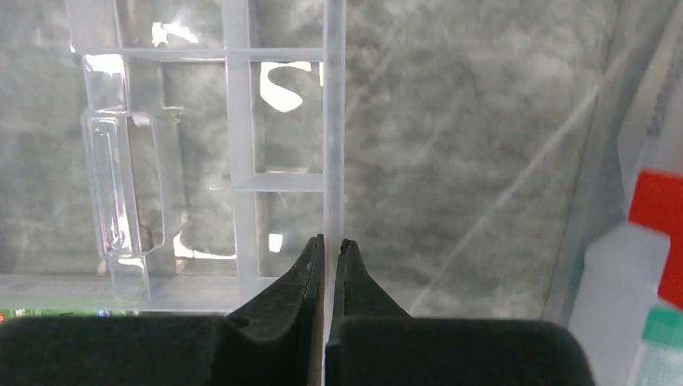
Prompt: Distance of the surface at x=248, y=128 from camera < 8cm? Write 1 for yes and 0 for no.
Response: 0

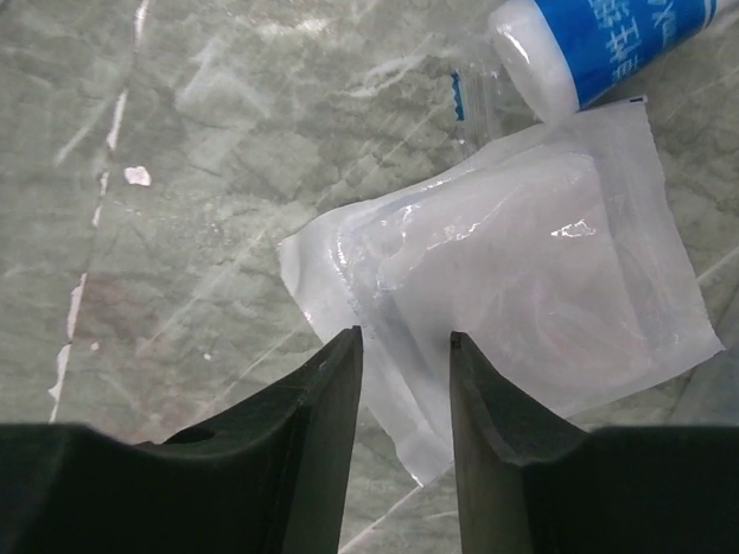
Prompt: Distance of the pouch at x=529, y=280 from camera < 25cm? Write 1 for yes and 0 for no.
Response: 1

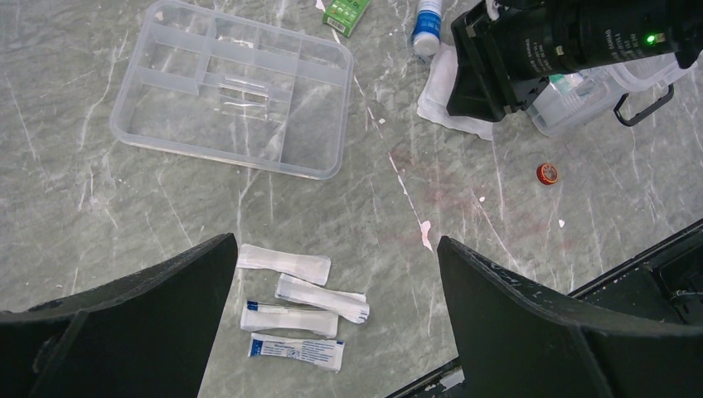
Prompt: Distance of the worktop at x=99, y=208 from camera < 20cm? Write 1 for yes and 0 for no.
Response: 0

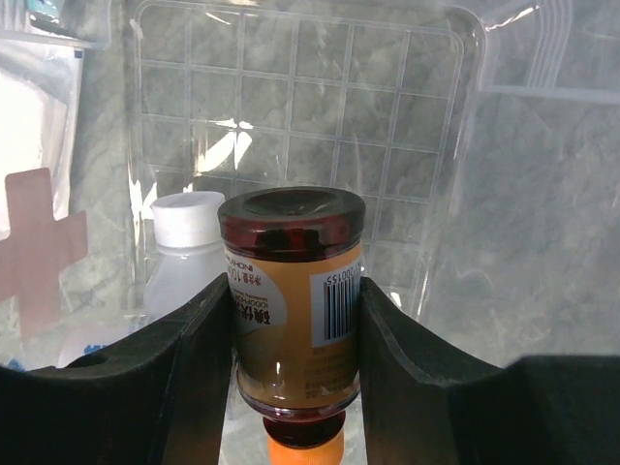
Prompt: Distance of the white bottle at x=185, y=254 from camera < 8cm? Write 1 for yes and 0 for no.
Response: 0

